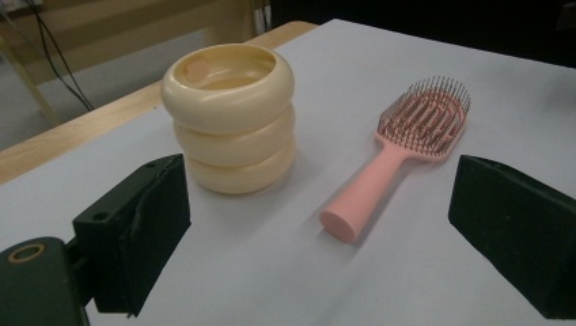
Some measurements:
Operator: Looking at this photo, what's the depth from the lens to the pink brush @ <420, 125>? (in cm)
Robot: The camera is 29.3 centimetres from the pink brush @ <420, 125>.
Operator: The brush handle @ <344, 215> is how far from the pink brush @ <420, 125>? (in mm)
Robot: Roughly 147 millimetres in a straight line.
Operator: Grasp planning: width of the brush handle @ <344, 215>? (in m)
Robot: Just about 0.026 metres.
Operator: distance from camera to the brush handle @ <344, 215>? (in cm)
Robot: That's 20.6 centimetres.
